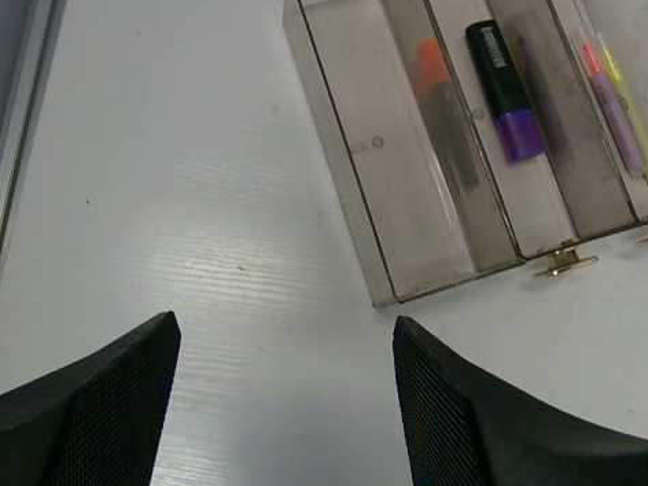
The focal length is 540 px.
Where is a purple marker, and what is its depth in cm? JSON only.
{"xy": [505, 94], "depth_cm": 37.6}
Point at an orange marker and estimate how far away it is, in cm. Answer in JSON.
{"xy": [441, 107], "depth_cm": 35.1}
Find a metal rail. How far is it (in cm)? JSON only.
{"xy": [6, 176], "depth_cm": 36.1}
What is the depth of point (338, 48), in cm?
38.6
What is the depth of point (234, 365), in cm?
34.8
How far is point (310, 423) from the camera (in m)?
0.347
